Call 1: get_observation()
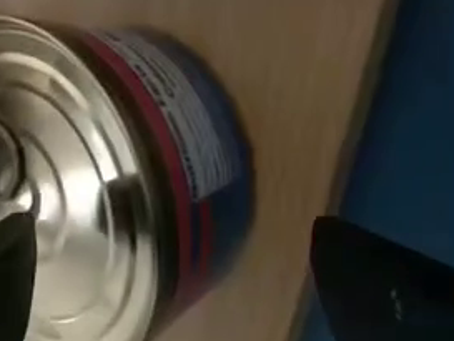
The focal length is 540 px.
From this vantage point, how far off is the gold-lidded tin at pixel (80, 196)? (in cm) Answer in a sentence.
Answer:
The gold-lidded tin at pixel (80, 196) appears at a camera distance of 10.4 cm.
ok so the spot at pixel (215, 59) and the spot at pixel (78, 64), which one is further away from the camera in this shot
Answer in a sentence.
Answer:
Between the spot at pixel (215, 59) and the spot at pixel (78, 64), the object deeper in the scene is the spot at pixel (215, 59).
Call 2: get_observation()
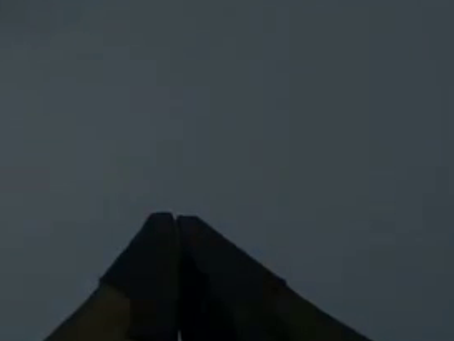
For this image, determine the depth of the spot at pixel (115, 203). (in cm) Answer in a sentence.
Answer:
From where the picture was taken, the spot at pixel (115, 203) is about 18.1 cm away.
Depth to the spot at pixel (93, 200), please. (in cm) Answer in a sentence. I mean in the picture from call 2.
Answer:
Relative to the camera, the spot at pixel (93, 200) sits at a depth of 18.2 cm.
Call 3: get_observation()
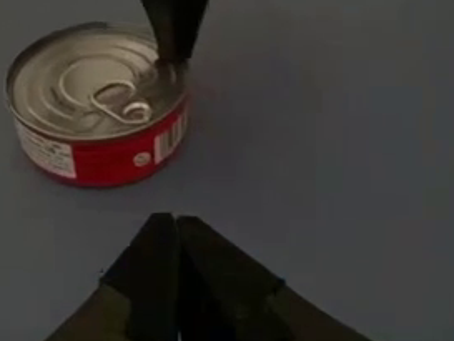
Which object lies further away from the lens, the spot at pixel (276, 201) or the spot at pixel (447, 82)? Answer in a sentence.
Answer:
From the camera's viewpoint, the farther of the spot at pixel (276, 201) and the spot at pixel (447, 82) is the spot at pixel (447, 82).
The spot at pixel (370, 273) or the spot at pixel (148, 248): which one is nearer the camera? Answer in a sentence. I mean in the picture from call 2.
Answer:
Looking at the spot at pixel (370, 273) and the spot at pixel (148, 248), the camera sits closer to the spot at pixel (148, 248).
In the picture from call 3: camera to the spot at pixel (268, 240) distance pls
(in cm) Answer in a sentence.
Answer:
The spot at pixel (268, 240) lies at roughly 22.7 cm from the camera.
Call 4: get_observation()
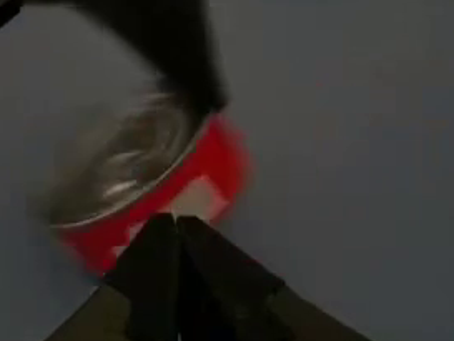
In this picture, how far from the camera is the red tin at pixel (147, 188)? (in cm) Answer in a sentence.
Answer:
The red tin at pixel (147, 188) has a depth from the camera of 18.0 cm.
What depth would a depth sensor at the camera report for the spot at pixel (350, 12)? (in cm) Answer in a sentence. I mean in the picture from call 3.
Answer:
The camera sees the spot at pixel (350, 12) at a depth of 34.2 cm.
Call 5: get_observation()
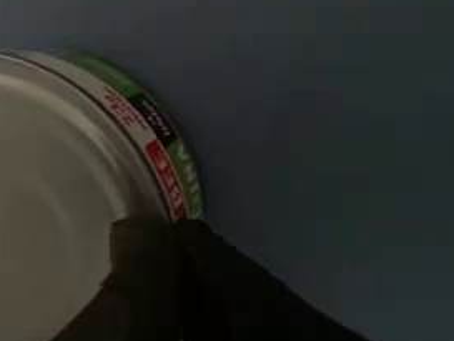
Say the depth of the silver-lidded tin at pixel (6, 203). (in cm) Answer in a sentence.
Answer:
From the lens, the silver-lidded tin at pixel (6, 203) is about 10.3 cm away.
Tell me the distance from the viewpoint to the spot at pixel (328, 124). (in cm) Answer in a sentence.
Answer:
The scene depth at the spot at pixel (328, 124) is 12.1 cm.
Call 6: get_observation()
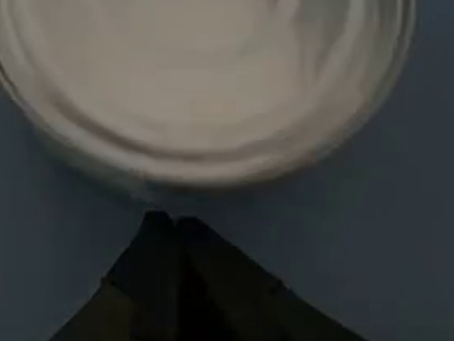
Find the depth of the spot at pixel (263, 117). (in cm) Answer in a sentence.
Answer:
Seen from the camera, the spot at pixel (263, 117) lies at a depth of 9.8 cm.
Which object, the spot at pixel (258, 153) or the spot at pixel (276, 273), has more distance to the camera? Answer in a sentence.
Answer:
In this photo, of the spot at pixel (258, 153) and the spot at pixel (276, 273), the more distant one is the spot at pixel (276, 273).
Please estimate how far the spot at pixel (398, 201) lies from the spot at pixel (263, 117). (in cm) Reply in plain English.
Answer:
Straight-line distance, the spot at pixel (398, 201) to the spot at pixel (263, 117): 5.6 cm.
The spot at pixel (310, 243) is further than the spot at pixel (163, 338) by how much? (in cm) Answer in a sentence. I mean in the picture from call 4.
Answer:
From the camera, the spot at pixel (310, 243) is more distant than the spot at pixel (163, 338) by 18.9 cm.
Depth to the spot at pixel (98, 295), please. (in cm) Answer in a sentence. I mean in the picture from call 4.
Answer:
The spot at pixel (98, 295) appears at a camera distance of 7.0 cm.
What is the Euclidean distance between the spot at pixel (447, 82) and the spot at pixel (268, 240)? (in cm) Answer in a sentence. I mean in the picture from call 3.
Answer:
A straight line from the spot at pixel (447, 82) to the spot at pixel (268, 240) would be 14.4 cm long.
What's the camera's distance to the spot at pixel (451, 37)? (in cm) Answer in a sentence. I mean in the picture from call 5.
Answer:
The spot at pixel (451, 37) appears at a camera distance of 11.1 cm.
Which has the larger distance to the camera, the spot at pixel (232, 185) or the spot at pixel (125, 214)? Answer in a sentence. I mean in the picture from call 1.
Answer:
Between the spot at pixel (232, 185) and the spot at pixel (125, 214), the one lying at greater depth is the spot at pixel (232, 185).
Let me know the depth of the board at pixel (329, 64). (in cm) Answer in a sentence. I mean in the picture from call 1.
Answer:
The z-distance from the camera to the board at pixel (329, 64) is 11.8 cm.
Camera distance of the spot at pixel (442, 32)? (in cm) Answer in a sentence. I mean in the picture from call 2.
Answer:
The range from the camera to the spot at pixel (442, 32) is 20.3 cm.
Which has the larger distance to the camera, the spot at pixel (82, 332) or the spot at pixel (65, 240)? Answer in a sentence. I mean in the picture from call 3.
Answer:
Comparing the spot at pixel (65, 240) and the spot at pixel (82, 332), the more distant object is the spot at pixel (65, 240).
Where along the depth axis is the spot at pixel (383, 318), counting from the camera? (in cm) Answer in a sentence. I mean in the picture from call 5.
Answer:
The estimated depth of the spot at pixel (383, 318) from the camera is 13.1 cm.
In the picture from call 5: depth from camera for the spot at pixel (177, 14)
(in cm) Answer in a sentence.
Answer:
Looking through the camera, the spot at pixel (177, 14) is about 12.2 cm away.
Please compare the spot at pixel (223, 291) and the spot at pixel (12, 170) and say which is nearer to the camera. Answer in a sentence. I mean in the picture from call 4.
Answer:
Looking at the spot at pixel (223, 291) and the spot at pixel (12, 170), the camera sits closer to the spot at pixel (223, 291).
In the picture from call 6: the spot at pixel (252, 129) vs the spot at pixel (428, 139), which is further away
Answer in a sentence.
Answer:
Out of the spot at pixel (252, 129) and the spot at pixel (428, 139), the one further from the camera is the spot at pixel (428, 139).
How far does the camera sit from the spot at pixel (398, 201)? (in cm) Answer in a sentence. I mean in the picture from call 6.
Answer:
The camera is separated from the spot at pixel (398, 201) by 13.9 cm.
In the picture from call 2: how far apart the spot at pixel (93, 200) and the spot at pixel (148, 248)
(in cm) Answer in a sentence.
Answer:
The Euclidean distance from the spot at pixel (93, 200) to the spot at pixel (148, 248) measures 10.0 cm.
